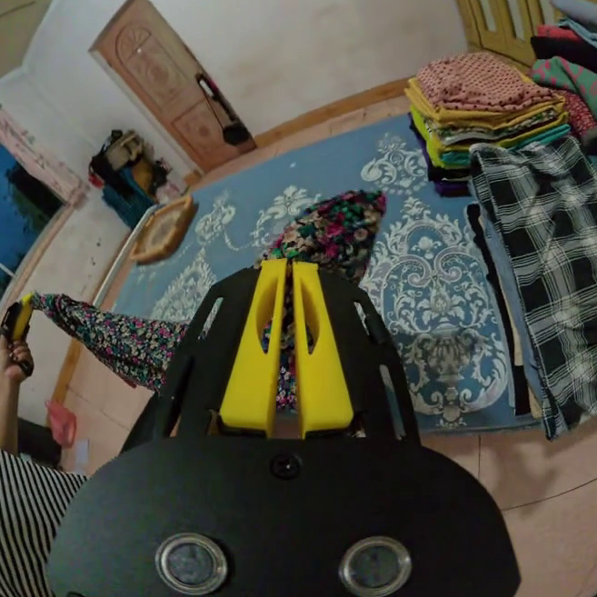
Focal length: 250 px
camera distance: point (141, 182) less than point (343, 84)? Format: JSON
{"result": false}
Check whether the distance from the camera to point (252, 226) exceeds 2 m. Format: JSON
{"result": false}
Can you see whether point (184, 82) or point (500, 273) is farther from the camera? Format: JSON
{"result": "point (184, 82)"}
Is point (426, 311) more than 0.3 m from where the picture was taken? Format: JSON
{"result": true}
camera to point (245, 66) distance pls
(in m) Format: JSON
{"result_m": 1.97}
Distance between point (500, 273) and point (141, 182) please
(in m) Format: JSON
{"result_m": 4.06}
